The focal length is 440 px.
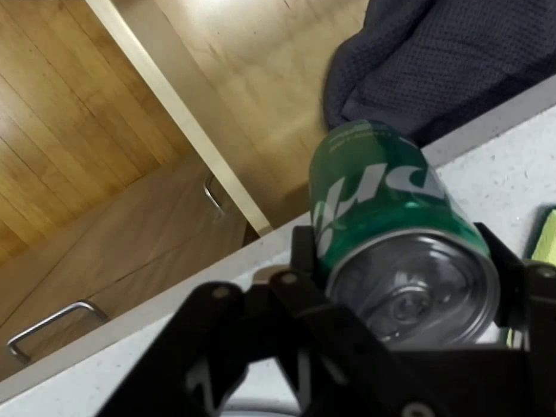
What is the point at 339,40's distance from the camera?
354 millimetres

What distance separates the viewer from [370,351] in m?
0.087

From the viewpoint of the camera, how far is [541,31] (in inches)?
11.75

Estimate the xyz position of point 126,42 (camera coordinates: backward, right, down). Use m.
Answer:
(-0.281, -0.095, -0.104)

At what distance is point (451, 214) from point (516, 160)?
126 mm

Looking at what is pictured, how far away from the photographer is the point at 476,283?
132 millimetres

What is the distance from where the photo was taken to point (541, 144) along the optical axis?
0.225 m

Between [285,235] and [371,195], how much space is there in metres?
0.135

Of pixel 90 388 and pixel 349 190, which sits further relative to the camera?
pixel 90 388

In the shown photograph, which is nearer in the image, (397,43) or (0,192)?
(397,43)

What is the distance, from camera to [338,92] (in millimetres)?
357

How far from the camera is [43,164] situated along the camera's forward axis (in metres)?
1.223

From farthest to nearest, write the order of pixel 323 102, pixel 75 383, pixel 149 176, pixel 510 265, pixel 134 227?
pixel 149 176 → pixel 134 227 → pixel 323 102 → pixel 75 383 → pixel 510 265

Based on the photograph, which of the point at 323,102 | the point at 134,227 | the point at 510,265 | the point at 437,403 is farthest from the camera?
the point at 134,227

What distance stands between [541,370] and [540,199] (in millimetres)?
194

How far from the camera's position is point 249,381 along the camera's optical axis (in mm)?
299

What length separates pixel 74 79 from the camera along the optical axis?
1.119 meters

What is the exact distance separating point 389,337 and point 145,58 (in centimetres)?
23.3

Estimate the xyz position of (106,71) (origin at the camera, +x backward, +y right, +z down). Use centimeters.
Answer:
(-110.6, -41.9, -33.6)

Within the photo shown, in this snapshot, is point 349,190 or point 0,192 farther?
point 0,192

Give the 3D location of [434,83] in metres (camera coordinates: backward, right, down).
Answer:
(-0.317, 0.116, -0.093)

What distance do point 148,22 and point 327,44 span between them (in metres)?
0.138
